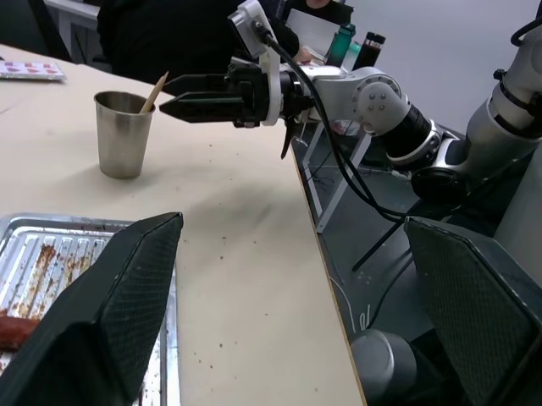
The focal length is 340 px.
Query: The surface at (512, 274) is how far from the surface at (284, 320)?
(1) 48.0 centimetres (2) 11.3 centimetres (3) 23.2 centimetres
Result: 3
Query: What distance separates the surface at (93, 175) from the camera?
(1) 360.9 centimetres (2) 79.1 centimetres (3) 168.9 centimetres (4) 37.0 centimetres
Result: 4
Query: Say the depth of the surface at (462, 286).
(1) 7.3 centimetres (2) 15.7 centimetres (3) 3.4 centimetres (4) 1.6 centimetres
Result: 1
